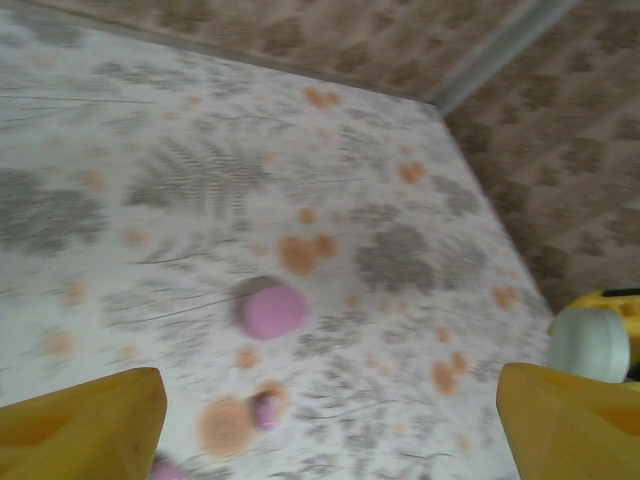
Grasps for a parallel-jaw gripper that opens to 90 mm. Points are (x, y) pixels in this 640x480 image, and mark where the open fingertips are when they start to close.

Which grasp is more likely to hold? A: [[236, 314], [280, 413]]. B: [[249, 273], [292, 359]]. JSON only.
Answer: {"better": "B", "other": "finger_hits_object"}

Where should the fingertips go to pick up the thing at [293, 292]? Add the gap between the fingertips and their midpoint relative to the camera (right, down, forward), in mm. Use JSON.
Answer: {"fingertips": [[255, 284], [281, 350]], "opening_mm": 62, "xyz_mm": [-48, 66, 341]}

